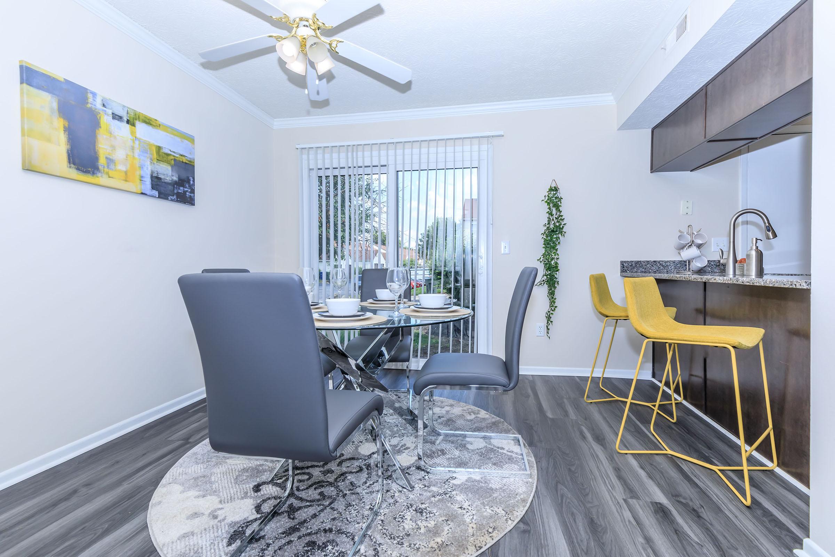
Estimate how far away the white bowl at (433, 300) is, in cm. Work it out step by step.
Endpoints: (419, 299), (448, 299)
Actual span ≈ 15.7 cm
Apparent span = 448 - 419 = 29 px
Focal length ≈ 400 px
Depth = focal length · actual span / apparent span = 400 · 15.7 / 29 = 216.6 cm
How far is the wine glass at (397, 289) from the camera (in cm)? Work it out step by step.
Endpoints: (398, 267), (398, 318)
Actual span ≈ 26.9 cm
Apparent span = 318 - 267 = 51 px
Depth = focal length · actual span / apparent span = 400 · 26.9 / 51 = 211.0 cm
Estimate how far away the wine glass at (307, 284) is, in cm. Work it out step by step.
Endpoints: (304, 267), (311, 302)
Actual span ≈ 19.9 cm
Apparent span = √((311 - 304)² + (302 - 267)²) = 36 px
Depth = focal length · actual span / apparent span = 400 · 19.9 / 36 = 221.1 cm
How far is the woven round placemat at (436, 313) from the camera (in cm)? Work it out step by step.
Endpoints: (401, 312), (472, 312)
Actual span ≈ 34.7 cm
Apparent span = 472 - 401 = 71 px
Depth = focal length · actual span / apparent span = 400 · 34.7 / 71 = 195.5 cm
